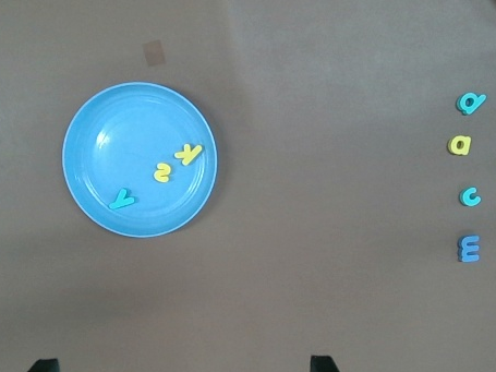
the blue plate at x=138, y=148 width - 7.7 in.
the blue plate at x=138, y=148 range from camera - 21.9 in.
